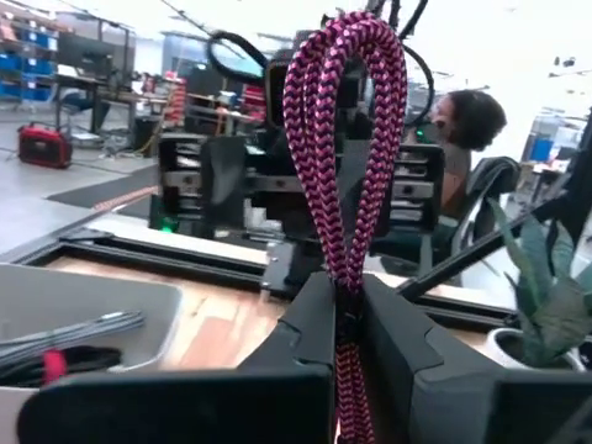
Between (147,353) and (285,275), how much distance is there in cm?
25.9

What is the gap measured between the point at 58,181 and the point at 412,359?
174.29 inches

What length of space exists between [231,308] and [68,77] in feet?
18.131

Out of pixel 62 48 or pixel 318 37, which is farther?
pixel 62 48

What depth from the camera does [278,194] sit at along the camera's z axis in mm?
266

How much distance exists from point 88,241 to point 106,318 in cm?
30.2

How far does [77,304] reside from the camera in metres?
0.389

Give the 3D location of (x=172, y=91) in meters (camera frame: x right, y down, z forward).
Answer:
(-1.560, -1.645, 5.141)

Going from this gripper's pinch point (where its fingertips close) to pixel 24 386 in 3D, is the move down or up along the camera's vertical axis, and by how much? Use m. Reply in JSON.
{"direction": "down", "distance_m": 0.116}

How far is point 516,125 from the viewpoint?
14.741 feet

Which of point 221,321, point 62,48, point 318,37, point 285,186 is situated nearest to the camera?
point 318,37

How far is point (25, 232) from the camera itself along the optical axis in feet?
8.775

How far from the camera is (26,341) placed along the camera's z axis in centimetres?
34.9

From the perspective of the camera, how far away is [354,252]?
0.098 m

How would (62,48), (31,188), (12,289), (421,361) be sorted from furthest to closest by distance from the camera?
1. (62,48)
2. (31,188)
3. (12,289)
4. (421,361)

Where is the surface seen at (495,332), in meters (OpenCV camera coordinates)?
(0.232, 0.129, 0.450)

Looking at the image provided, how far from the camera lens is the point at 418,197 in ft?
0.828

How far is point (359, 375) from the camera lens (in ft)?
0.303

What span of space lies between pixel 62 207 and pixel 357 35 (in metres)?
3.614

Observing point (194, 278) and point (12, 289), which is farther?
point (194, 278)

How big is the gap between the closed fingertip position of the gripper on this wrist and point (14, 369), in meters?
0.343

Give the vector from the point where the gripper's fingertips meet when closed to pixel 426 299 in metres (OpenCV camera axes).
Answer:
(0.196, 0.106, 0.530)

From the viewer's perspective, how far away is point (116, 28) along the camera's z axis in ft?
16.332

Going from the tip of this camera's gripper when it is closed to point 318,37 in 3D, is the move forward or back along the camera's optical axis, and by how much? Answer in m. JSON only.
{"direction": "back", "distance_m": 0.021}

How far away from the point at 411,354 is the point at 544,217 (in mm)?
590

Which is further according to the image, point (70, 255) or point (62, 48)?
point (62, 48)

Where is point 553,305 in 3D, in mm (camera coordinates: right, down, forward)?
(252, 82, 374)
